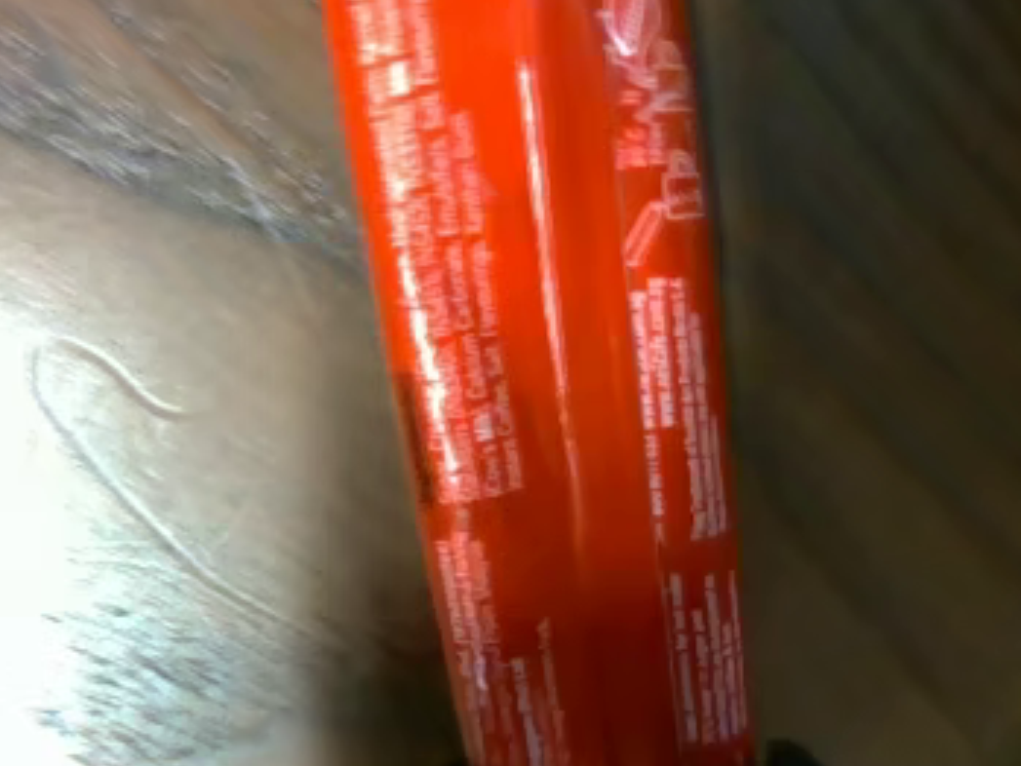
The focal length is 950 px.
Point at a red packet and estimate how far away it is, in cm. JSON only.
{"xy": [516, 62], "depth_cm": 7.0}
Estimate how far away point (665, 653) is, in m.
0.082
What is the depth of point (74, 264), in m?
0.078
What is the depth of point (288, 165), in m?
0.079
